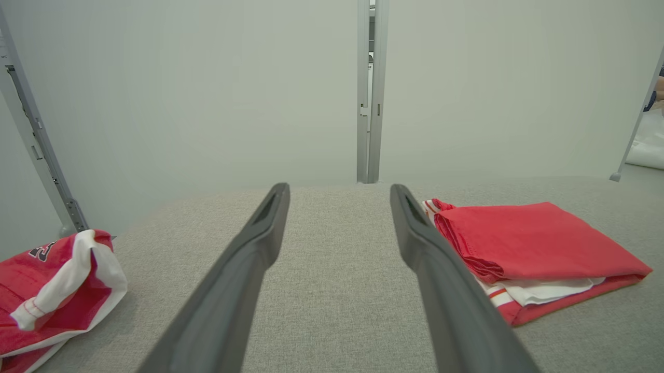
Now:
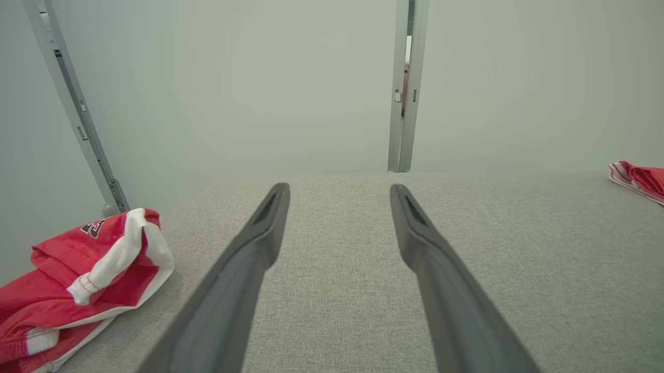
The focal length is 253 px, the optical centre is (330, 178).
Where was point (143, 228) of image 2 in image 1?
[92, 249]
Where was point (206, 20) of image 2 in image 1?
[169, 37]
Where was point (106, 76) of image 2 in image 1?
[63, 92]
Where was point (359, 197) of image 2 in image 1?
[322, 209]
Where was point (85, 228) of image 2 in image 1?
[33, 252]
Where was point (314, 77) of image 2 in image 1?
[281, 92]
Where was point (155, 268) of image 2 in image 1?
[108, 290]
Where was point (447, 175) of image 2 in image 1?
[407, 185]
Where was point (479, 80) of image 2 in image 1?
[436, 95]
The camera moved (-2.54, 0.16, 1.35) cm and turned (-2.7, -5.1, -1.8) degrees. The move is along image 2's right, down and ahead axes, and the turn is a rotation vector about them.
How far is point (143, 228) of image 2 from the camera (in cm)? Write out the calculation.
Match in image 1: (92, 249)
Lens distortion: too large to triangulate
Depth ≈ 22.1 cm
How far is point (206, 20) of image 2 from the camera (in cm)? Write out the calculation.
Match in image 1: (169, 37)
Lens distortion: small
With the camera's turn undone = (169, 37) rotated by (2.7, 5.1, 1.8) degrees = (200, 24)
Shift in x = 200 − 206 = -6 px, too small to triangulate
Depth ≈ 68.6 cm
